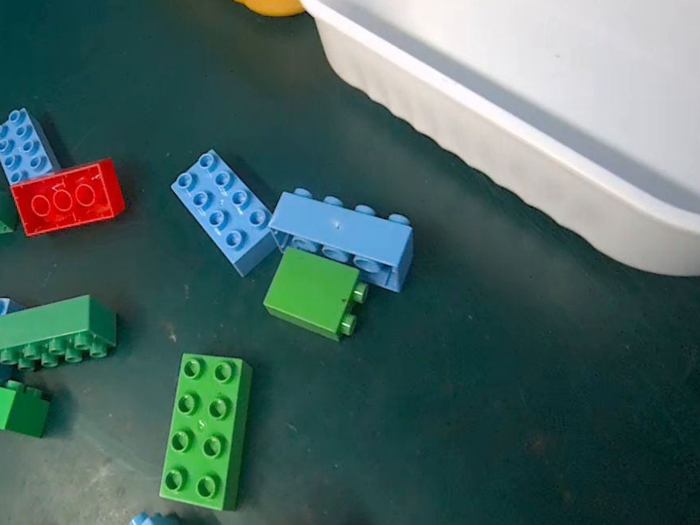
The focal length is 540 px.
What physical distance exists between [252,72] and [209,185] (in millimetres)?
88

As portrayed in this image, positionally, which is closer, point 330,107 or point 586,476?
point 586,476

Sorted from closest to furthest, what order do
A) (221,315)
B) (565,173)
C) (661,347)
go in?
(565,173) < (661,347) < (221,315)

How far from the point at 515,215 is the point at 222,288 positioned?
5.73 inches

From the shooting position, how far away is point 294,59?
341 mm

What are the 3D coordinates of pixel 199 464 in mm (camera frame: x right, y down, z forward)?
(-68, 86, 237)

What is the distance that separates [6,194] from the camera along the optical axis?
325 mm

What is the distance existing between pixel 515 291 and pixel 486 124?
7.3 cm

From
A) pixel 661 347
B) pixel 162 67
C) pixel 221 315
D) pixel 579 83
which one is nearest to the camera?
pixel 661 347

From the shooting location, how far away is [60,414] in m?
0.271

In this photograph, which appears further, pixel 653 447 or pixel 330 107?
pixel 330 107

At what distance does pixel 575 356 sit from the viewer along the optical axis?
263mm

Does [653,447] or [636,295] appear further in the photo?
[636,295]

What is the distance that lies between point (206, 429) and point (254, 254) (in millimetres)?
88

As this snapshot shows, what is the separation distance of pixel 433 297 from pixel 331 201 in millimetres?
64

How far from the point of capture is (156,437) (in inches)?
10.30

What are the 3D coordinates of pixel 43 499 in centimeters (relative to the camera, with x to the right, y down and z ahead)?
(-15.9, 11.9, 25.4)

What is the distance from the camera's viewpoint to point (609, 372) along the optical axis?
259 millimetres

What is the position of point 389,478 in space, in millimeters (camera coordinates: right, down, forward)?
(14, 87, 249)

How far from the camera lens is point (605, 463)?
24.7 centimetres

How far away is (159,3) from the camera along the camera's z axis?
379 millimetres

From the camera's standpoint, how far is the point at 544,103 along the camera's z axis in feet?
1.007

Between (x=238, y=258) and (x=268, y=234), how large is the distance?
19 millimetres
